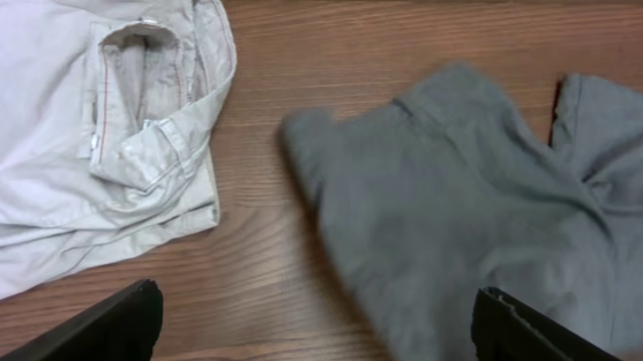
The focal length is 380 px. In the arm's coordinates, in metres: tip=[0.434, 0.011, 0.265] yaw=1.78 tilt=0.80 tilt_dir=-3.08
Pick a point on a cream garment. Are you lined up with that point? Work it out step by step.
Cream garment: pixel (39, 103)
Going straight down, the gripper lands at: (272, 298)
Offset right in the image ≈ -0.219 m
Offset up in the image ≈ 0.163 m
Image right, in the arm's axes = (cos(yaw), sin(yaw)) = (cos(1.78), sin(1.78)) = (-0.208, 0.978)
Image up, in the arm's axes = (-sin(yaw), cos(yaw)) = (-0.978, -0.208)
Move = offset right · image right + offset up · image up = -0.219 · (-0.208, 0.978) + 0.163 · (-0.978, -0.208) = (-0.114, -0.248) m
Goal = tip + move = (0.434, 0.011) + (-0.114, -0.248) = (0.320, -0.237) m
Distance to move = √((-0.114)² + (-0.248)²) = 0.273 m
Lined up (within 0.02 m)? 0.273 ≥ 0.02, so no
